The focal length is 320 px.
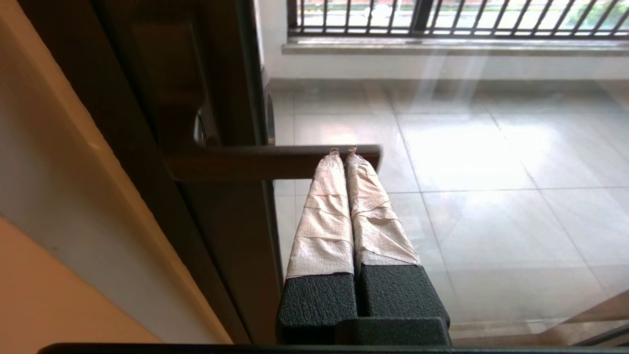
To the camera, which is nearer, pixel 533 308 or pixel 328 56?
pixel 533 308

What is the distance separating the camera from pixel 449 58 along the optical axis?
6.609 feet

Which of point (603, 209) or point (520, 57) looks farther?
point (520, 57)

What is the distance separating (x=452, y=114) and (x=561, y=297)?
1.158 metres

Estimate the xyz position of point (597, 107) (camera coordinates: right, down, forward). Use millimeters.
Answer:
(1834, -484, 2070)

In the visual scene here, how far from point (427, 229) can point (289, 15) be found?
1432mm

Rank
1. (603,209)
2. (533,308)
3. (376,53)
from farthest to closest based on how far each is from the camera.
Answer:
(376,53) → (603,209) → (533,308)

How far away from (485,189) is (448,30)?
105.5 cm

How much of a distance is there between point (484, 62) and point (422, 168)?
94.2 centimetres

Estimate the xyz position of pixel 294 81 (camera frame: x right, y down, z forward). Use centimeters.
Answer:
(-14.1, -65.3, 209.1)

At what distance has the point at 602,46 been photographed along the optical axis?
6.635ft

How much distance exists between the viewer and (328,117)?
193.8 cm

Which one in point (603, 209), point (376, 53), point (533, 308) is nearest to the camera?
point (533, 308)

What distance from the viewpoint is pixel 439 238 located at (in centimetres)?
141.0

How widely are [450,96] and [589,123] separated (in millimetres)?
855

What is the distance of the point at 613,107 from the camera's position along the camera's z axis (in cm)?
199.1

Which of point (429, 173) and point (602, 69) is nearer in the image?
point (429, 173)

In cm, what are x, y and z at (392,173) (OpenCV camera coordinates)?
(39.7, -4.3, 165.6)

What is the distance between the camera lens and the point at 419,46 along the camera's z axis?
1.963 m

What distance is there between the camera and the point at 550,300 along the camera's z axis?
124.0 centimetres

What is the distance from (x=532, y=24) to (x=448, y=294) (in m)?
1.798

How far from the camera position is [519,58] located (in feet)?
6.691

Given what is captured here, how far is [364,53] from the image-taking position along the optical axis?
1963 mm
